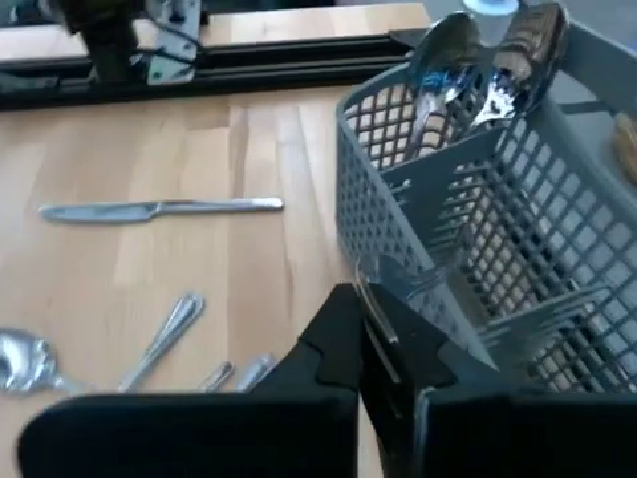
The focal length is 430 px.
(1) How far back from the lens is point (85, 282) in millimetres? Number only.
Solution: 351
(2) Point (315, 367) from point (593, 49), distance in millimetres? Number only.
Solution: 199
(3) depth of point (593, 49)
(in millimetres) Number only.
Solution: 186
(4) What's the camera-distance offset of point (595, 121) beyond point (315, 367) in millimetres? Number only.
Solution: 1658
